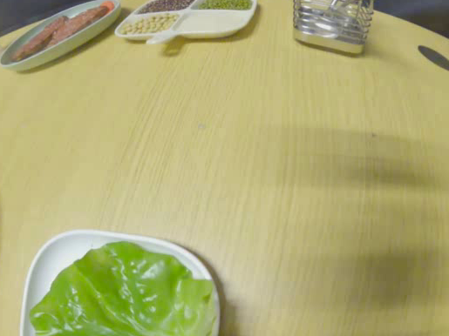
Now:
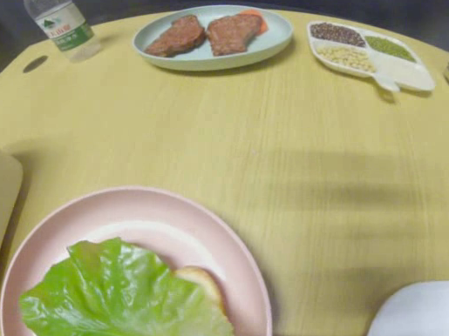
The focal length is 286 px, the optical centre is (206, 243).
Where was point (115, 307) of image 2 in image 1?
moved
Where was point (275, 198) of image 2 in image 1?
[16, 165]
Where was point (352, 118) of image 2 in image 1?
[111, 83]
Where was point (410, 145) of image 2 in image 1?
[160, 95]
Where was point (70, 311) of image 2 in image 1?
moved
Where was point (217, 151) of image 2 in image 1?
[5, 133]
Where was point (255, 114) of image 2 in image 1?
[40, 99]
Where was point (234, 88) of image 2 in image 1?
[42, 79]
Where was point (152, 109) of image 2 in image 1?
out of view
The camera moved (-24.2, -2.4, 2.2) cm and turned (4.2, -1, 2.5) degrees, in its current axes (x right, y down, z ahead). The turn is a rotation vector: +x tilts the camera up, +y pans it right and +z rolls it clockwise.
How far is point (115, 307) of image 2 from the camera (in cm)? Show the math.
In image 1: it moved, so can't triangulate
Depth by eye ≈ 18.0 cm
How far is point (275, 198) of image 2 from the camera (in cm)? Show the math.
In image 1: (16, 165)
Lens distortion: too large to triangulate
Depth by eye ≈ 21.7 cm
